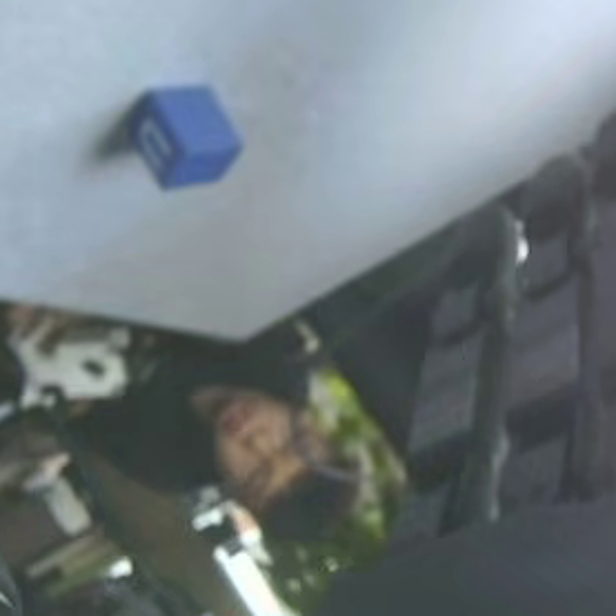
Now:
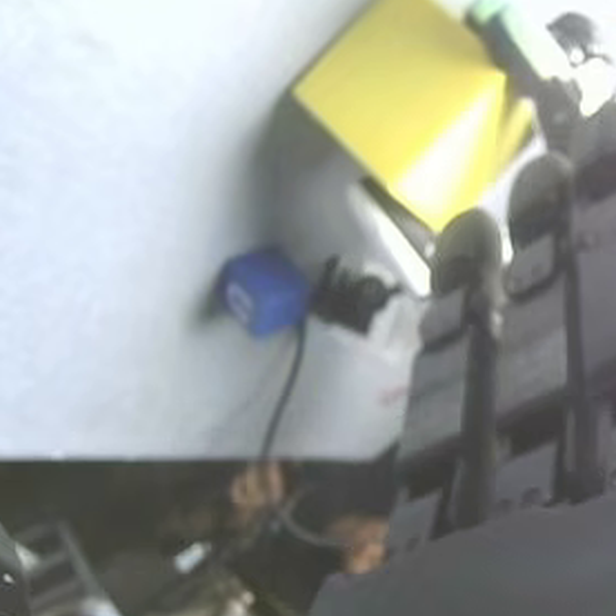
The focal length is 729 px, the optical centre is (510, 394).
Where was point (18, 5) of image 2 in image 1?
out of view
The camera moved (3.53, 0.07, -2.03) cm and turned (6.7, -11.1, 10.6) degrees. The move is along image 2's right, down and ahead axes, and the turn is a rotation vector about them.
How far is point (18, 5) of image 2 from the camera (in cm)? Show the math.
In image 1: out of view, so can't triangulate
Depth ≈ 20.9 cm
